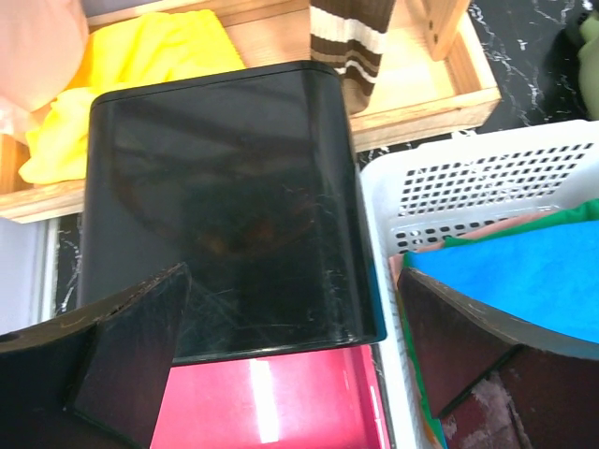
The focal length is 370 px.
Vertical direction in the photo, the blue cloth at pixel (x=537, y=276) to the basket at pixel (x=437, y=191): up.
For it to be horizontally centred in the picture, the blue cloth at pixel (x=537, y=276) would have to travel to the left.
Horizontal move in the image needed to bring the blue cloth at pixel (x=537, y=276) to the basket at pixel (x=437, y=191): left.
